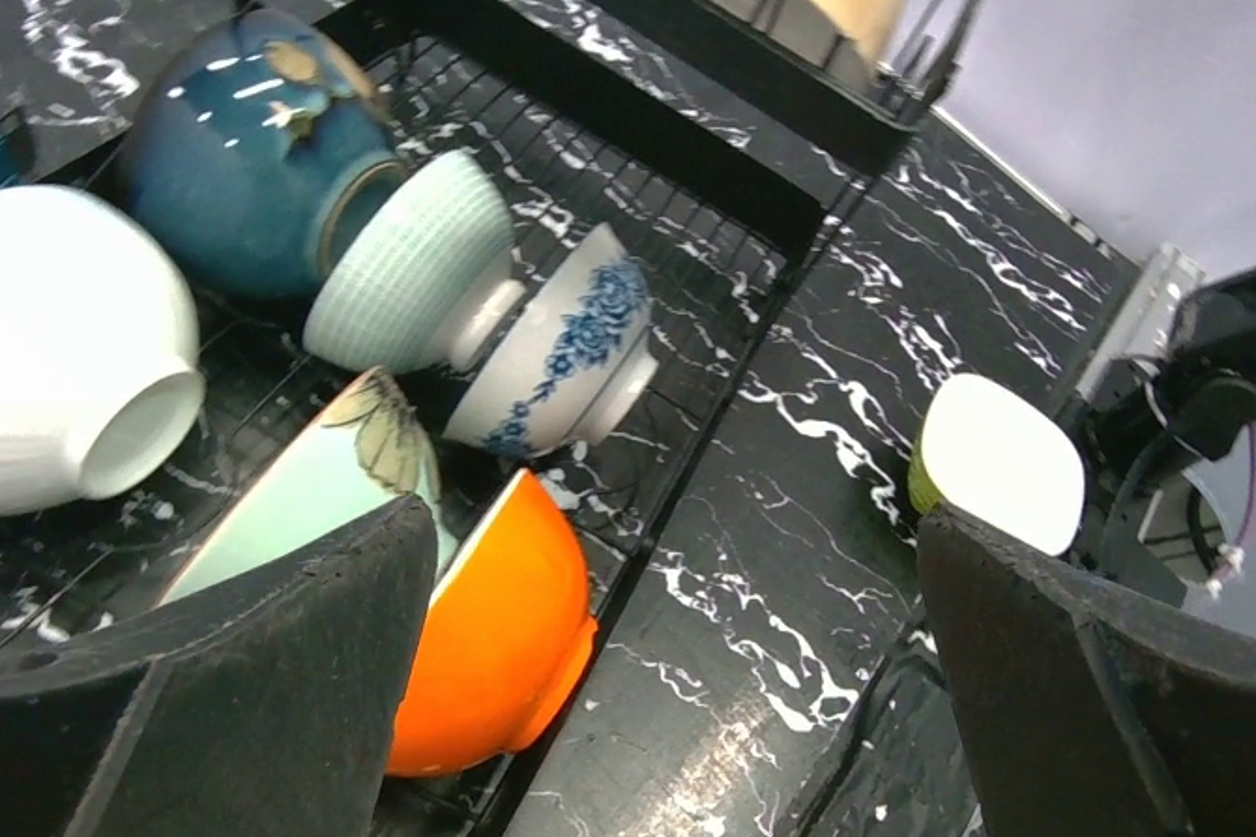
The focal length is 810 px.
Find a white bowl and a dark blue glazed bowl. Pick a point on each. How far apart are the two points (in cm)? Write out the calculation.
White bowl: pixel (554, 388), depth: about 31.7 cm
Dark blue glazed bowl: pixel (257, 167), depth: about 30.4 cm
Difference across the image: about 13.9 cm
Depth difference = 31.7 - 30.4 = 1.3 cm
Distance = sqrt(difference across the image^2 + depth difference^2) = sqrt(13.9^2 + 1.3^2) = 14.0 cm
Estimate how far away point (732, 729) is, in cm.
37.2
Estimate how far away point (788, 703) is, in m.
0.39
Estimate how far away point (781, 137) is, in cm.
62.1
